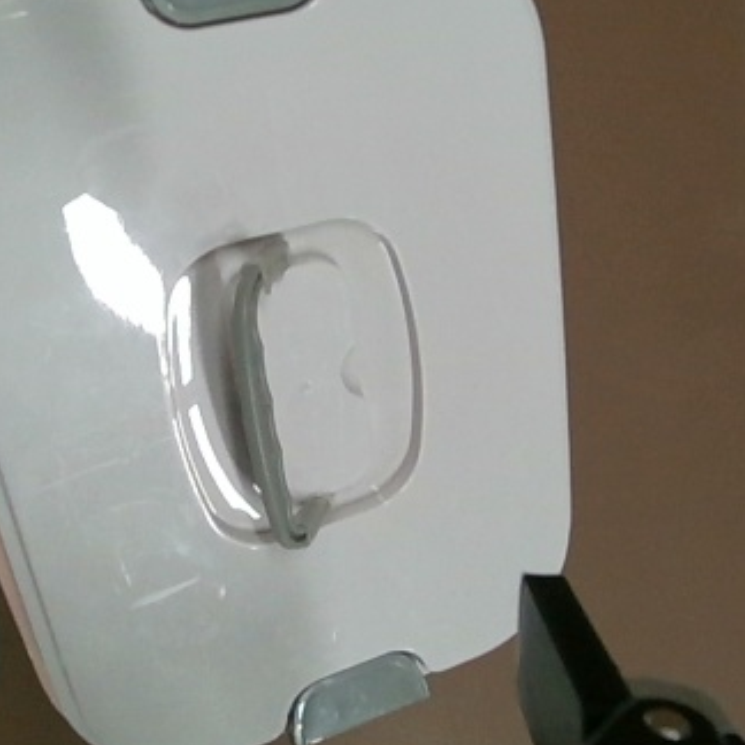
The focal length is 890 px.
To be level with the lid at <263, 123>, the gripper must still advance 16.1cm.
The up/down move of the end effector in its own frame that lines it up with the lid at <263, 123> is 10.9cm up.
